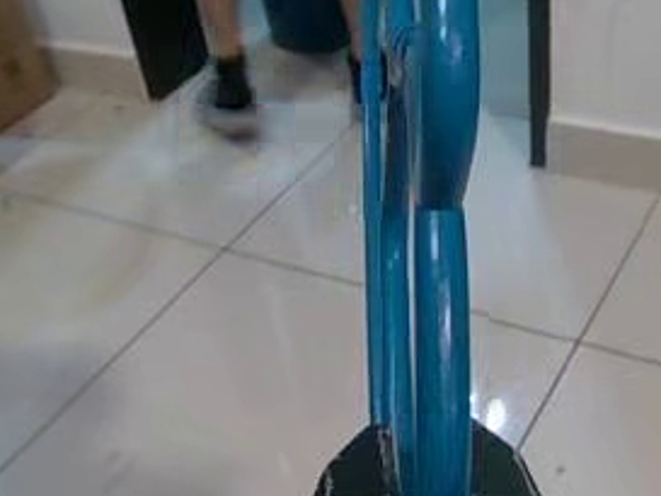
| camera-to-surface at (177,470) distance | 106 cm |
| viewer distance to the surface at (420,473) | 7 cm |
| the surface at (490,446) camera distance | 9 cm |
